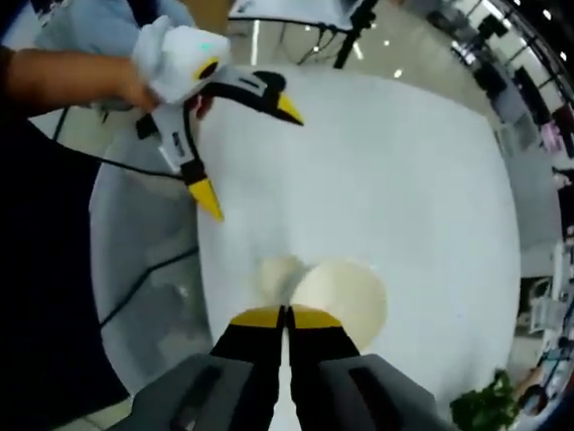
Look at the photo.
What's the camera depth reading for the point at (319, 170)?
39.6 cm
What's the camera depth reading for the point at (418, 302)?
38.1 cm
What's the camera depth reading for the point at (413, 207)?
41.8 cm
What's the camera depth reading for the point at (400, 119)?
46.4 cm
